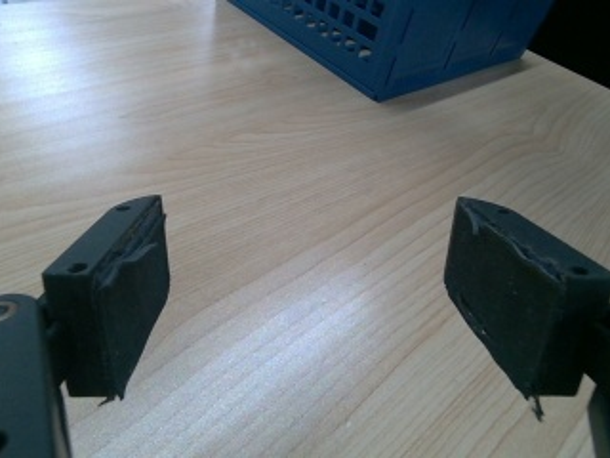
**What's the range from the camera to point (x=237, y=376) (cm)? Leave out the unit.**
17.2

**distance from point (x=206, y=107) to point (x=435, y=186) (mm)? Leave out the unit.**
173

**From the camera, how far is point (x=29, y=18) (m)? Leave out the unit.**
0.348

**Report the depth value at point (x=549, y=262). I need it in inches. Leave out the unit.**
3.0

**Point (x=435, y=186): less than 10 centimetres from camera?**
no

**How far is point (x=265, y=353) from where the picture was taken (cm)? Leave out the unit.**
18.2

